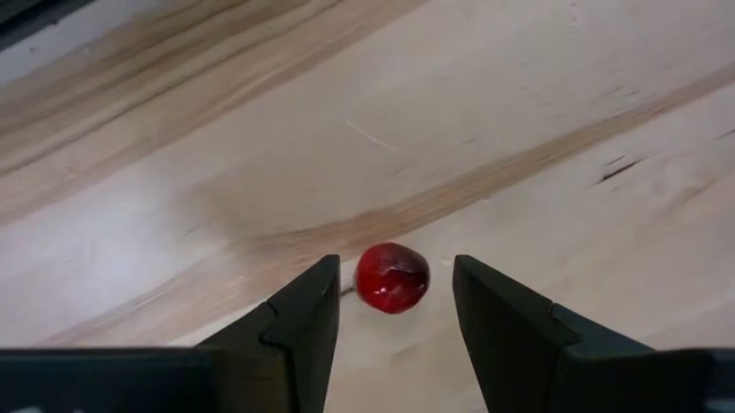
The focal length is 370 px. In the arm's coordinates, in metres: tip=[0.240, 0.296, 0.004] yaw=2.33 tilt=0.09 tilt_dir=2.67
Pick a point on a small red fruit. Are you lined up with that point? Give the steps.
Small red fruit: pixel (392, 275)
Where the gripper would land: (403, 273)
Gap right in the picture ≈ -0.004 m
Gap up in the picture ≈ -0.001 m
Picture right, in the arm's axes = (cos(yaw), sin(yaw)) = (cos(2.33), sin(2.33)) = (-0.688, 0.725)
Picture up, in the arm's axes = (-sin(yaw), cos(yaw)) = (-0.725, -0.688)
Move = gap right · picture right + gap up · picture up = -0.004 · (-0.688, 0.725) + (-0.001) · (-0.725, -0.688) = (0.003, -0.002) m
Goal = tip + move = (0.240, 0.296) + (0.003, -0.002) = (0.243, 0.294) m
Length of the move = √(0.003² + (-0.002)²) = 0.004 m
Lined up (within 0.02 m)? 0.004 < 0.02, so yes
